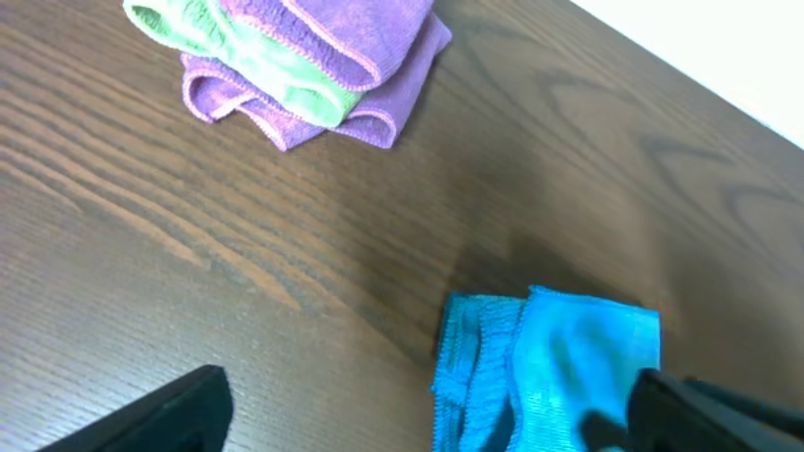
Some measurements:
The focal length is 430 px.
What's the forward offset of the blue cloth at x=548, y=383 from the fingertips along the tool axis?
10.7 cm
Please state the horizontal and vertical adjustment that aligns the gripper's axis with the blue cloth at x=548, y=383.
6.9 cm right, then 10.5 cm down
